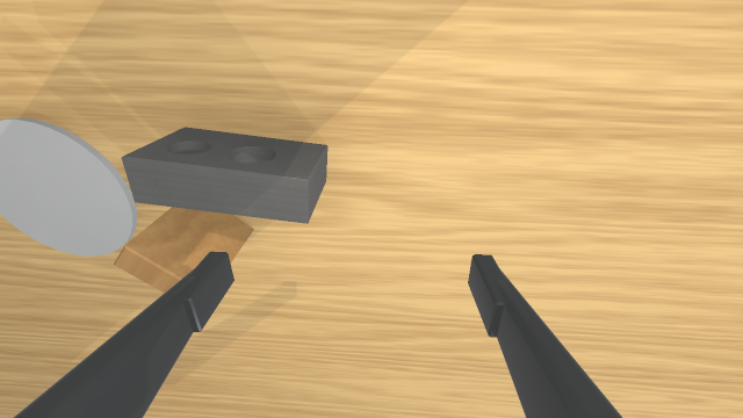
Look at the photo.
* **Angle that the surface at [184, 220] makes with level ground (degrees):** 90
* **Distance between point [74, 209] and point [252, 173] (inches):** 5.6
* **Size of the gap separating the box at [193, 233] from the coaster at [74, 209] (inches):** 1.2
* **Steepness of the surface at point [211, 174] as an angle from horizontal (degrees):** 1
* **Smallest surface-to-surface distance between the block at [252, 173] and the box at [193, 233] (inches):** 0.6
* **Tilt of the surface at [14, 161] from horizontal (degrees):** 0
